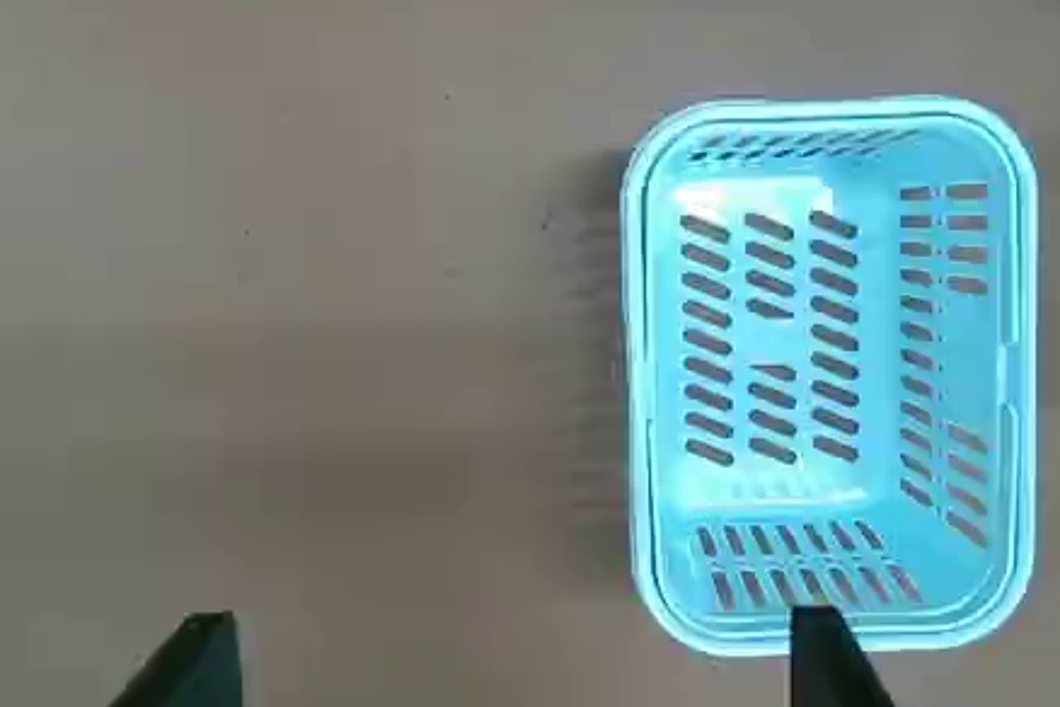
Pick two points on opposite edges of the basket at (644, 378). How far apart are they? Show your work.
Physical size ≈ 19.9 cm
Opposite edges: (628, 377), (1037, 377)
Size in pixels = 1037 - 628 = 409 px
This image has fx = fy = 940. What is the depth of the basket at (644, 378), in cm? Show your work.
Distance = focal length × physical size / size in pixels = 940 × 19.9 / 409 = 45.7 cm
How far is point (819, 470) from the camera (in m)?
0.610
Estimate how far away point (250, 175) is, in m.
0.594
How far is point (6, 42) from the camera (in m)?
0.587
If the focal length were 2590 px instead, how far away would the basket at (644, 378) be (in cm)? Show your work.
Distance = focal length × physical size / size in pixels = 2590 × 19.9 / 409 = 126.0 cm
